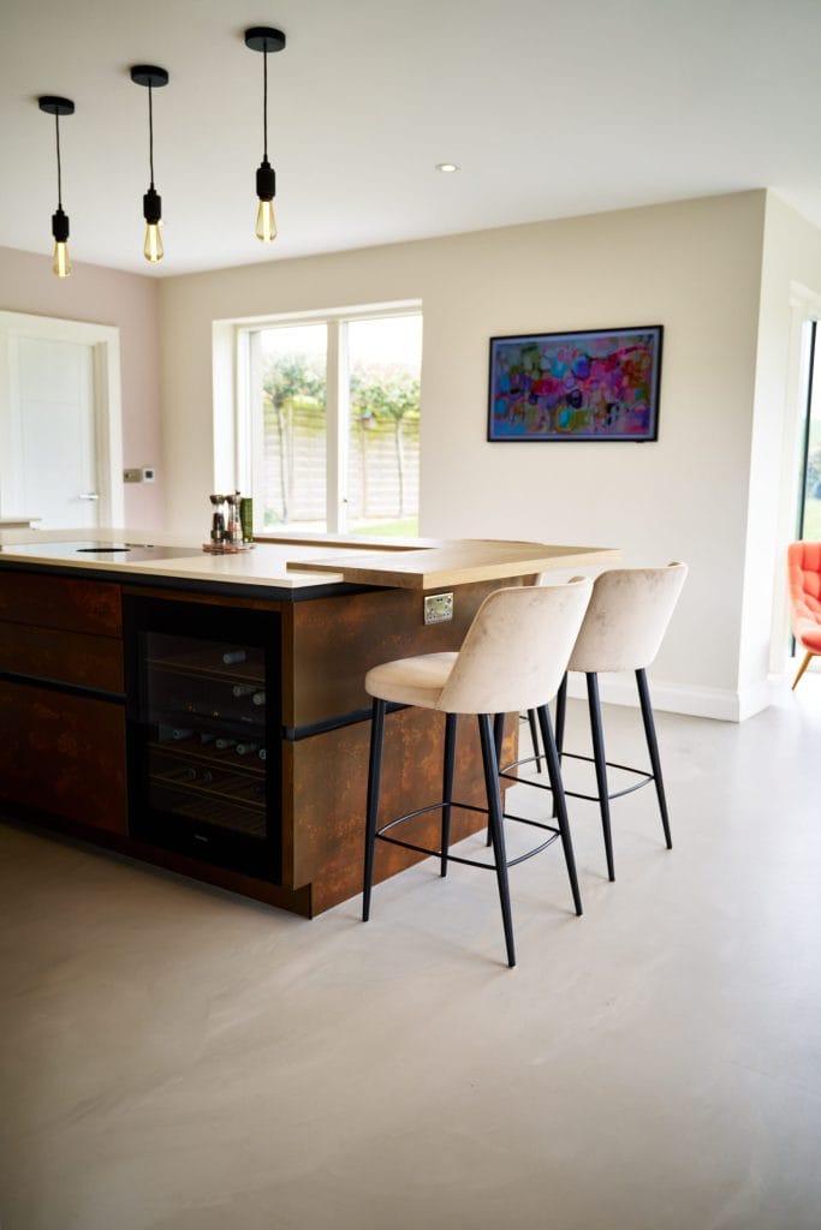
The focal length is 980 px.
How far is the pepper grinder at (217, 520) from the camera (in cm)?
327.7
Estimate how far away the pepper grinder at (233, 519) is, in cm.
330.3
